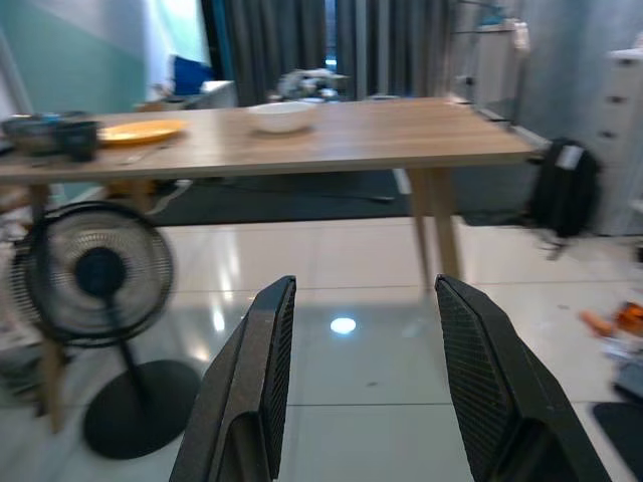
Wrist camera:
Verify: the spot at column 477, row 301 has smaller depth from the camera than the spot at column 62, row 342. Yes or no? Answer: yes
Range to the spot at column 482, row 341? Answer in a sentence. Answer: Measured from the camera, the spot at column 482, row 341 is 7.8 cm away.
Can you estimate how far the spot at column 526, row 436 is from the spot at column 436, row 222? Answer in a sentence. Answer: A string stretched from the spot at column 436, row 222 to the spot at column 526, row 436 would measure 74.0 cm.
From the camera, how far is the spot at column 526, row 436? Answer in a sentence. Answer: The spot at column 526, row 436 appears at a camera distance of 6.5 cm.
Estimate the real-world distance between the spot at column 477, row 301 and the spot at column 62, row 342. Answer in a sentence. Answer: The segment joining the spot at column 477, row 301 and the spot at column 62, row 342 has a length of 94.4 cm.
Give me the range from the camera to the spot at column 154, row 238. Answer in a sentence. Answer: The range from the camera to the spot at column 154, row 238 is 86.8 cm.
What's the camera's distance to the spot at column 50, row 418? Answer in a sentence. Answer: The distance from the camera to the spot at column 50, row 418 is 95.8 cm.
